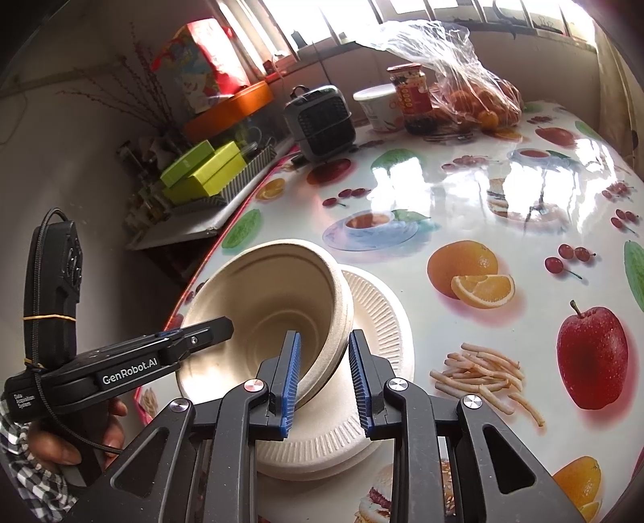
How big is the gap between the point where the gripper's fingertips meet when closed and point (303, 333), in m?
0.049

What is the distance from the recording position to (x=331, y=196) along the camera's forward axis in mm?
345

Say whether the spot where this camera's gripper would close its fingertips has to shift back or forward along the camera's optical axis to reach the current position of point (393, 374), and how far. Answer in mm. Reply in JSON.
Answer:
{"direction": "back", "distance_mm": 43}

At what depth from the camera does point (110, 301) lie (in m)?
0.775

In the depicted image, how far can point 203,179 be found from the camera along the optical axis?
50.2 cm

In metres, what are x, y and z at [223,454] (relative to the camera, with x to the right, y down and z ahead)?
(-0.024, 0.045, 0.046)

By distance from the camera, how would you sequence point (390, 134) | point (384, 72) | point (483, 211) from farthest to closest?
point (384, 72)
point (390, 134)
point (483, 211)

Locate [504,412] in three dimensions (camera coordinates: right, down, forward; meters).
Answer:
(0.117, 0.089, 0.107)

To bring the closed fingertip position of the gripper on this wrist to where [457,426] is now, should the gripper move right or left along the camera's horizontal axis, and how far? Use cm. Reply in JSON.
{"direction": "right", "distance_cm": 4.2}

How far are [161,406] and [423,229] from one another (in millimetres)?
368

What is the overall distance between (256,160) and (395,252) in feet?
1.621

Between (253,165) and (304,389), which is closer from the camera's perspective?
(304,389)

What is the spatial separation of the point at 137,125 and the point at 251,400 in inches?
46.34

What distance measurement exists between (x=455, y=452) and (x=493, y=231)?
0.687 feet

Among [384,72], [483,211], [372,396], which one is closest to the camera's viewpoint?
[372,396]

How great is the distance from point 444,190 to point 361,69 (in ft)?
1.748

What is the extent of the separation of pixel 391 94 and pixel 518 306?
421mm

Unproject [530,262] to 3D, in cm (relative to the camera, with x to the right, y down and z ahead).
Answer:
(18.1, -1.0, 15.8)

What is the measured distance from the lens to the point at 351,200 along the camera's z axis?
0.317 metres

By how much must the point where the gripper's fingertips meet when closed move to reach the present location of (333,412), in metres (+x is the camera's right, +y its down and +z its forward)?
(0.006, 0.053, 0.013)

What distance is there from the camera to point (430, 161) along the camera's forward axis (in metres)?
0.308

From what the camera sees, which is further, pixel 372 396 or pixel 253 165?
pixel 253 165

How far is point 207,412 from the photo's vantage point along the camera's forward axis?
0.215 feet

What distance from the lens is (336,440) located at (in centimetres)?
12.1

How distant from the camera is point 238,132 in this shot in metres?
0.602

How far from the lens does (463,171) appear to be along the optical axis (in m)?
0.266

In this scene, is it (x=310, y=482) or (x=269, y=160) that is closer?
(x=310, y=482)
